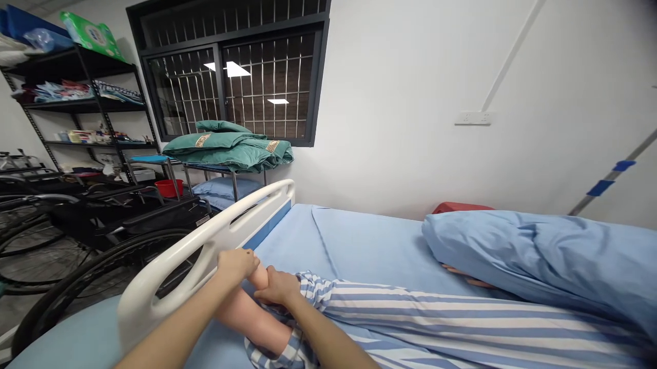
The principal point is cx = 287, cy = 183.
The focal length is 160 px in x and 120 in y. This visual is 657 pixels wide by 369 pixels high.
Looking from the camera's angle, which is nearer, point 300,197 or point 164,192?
point 300,197

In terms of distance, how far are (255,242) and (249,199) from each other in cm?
25.5

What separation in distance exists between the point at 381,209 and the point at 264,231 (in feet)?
3.583

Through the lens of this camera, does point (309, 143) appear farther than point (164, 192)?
No

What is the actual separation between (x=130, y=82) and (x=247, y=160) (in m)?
1.772

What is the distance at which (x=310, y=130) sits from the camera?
4.185ft

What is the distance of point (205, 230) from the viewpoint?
0.370 m

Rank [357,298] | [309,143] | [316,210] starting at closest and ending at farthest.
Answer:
[357,298]
[316,210]
[309,143]

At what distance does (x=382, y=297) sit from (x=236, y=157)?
0.931 m

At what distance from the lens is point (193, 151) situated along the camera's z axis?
3.846ft

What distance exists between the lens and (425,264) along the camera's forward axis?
1.923ft

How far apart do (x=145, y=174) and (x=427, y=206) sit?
2.873 meters

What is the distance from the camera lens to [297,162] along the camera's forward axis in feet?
4.590

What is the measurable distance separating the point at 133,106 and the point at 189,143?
112.2 centimetres

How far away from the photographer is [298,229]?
76.6 cm

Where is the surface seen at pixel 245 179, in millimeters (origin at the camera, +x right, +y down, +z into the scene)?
(-393, -56, 1495)

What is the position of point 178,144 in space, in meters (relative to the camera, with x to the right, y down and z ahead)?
(-0.815, -0.392, 1.184)

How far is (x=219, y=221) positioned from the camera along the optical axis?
40.6 centimetres

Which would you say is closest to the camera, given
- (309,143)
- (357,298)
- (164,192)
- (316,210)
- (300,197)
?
(357,298)

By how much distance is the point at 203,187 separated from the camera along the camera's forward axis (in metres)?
1.506

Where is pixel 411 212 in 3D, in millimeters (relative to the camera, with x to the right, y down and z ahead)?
(1013, 310, 1304)

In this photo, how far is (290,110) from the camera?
6.278 ft
